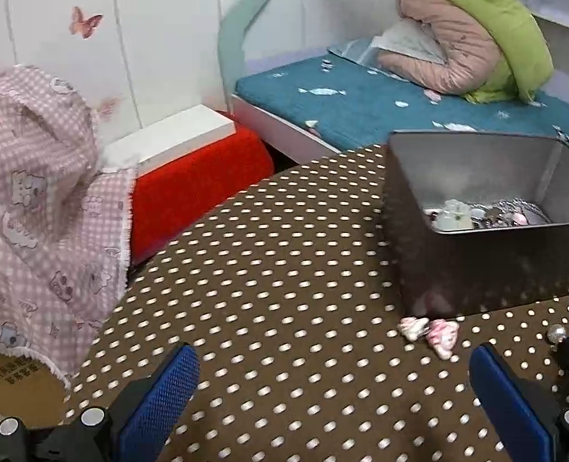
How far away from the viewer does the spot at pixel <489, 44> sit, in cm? It's about 91.3 centimeters away.
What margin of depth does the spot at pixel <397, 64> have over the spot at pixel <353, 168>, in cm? That's about 92.2 centimeters.
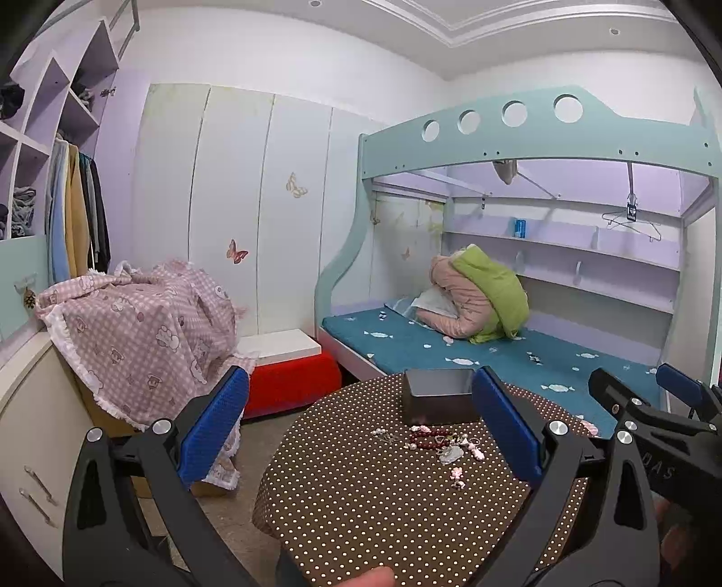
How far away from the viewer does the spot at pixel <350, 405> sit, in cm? It's about 49.5 centimeters away.
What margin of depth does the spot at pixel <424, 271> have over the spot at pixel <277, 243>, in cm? That's about 69.6 centimeters.
